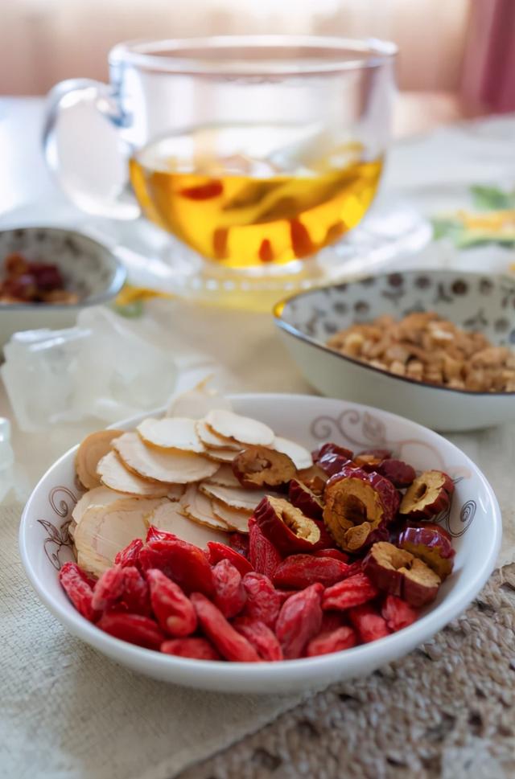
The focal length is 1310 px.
Please tell me the depth of the glass teacup as seen from the camera. (Unit: mm) Digits only. -> 499
Quick one: depth of the cluster of goji berries (mm)? Digits only. -> 300
Say whether the point at (213, 102) sits closer to the lens than the dried jujube slice at (359, 508) does. (Y/N) -> N
Please determine how far apart the cluster of goji berries at (236, 600) and the point at (92, 522) are. (Unit: mm) Digits only. -> 51
Which has the lower depth value, the point at (92, 522) or the point at (424, 334)? -> point at (92, 522)
What depth would a depth sensor at the camera report for the sliced white root at (162, 461) (mm)? Digits only. -> 356
